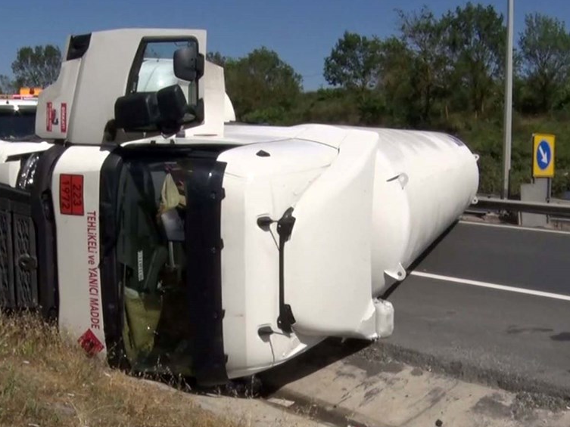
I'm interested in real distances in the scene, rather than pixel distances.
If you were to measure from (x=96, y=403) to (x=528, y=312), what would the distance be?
5.62 m

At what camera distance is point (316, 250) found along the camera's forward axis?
623 cm

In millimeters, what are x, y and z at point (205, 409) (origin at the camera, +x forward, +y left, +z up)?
(6002, 506, -1248)

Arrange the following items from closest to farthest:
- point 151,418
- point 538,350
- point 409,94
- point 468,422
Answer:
1. point 151,418
2. point 468,422
3. point 538,350
4. point 409,94

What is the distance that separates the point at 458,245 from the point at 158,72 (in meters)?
7.73

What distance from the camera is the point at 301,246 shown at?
6156mm

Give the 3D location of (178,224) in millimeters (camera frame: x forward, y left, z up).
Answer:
(6318, 716, -71)

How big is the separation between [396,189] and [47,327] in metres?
3.04

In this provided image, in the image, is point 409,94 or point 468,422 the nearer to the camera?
point 468,422

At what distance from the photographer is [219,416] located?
5.76m

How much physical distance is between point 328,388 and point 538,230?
1088 cm

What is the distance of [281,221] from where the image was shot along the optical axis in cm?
609

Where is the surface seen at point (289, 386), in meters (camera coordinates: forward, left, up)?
(7.22, -0.03, -1.32)

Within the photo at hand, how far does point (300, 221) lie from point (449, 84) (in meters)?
40.4

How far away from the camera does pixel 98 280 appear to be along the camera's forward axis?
654 centimetres

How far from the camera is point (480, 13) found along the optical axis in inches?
1773

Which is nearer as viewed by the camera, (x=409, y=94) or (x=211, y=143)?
(x=211, y=143)

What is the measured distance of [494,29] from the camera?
4529 centimetres

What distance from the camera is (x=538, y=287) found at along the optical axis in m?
11.0

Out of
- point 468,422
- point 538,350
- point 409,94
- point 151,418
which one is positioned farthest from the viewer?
point 409,94

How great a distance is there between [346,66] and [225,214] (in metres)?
52.5

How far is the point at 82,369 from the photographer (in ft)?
20.1

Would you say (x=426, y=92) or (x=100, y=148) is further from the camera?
(x=426, y=92)
